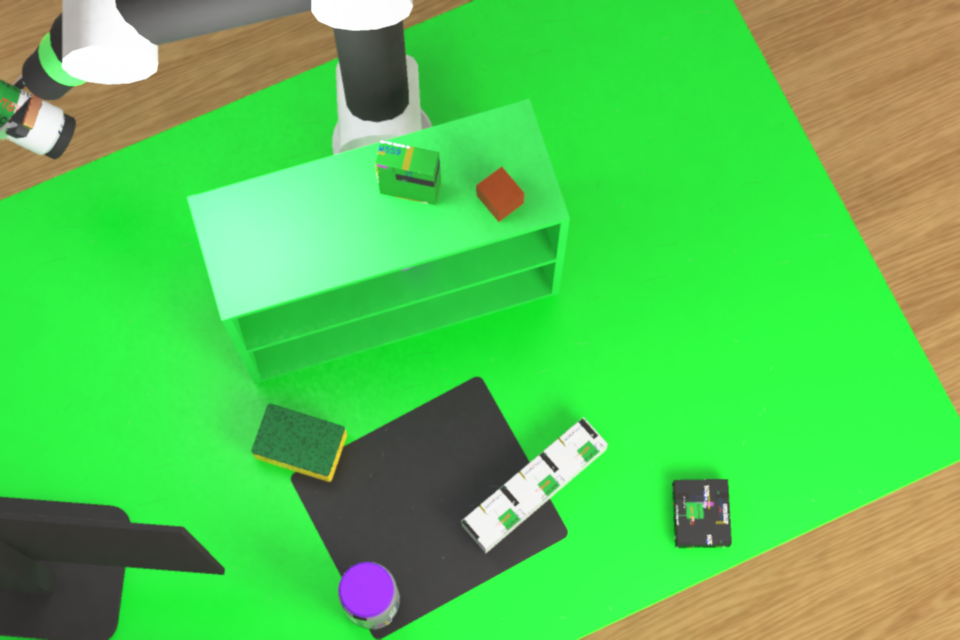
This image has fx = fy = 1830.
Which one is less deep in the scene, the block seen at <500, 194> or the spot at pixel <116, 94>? the block seen at <500, 194>
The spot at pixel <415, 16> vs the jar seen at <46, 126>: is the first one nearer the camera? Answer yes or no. no
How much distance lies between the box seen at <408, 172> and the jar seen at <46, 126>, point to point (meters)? 0.50 m
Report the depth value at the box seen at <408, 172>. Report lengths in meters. 1.98 m
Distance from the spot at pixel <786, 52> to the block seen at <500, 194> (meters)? 1.52 m
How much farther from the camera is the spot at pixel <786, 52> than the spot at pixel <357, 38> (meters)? 1.43 m
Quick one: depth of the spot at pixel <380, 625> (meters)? 2.22 m
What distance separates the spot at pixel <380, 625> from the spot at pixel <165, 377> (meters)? 0.42 m
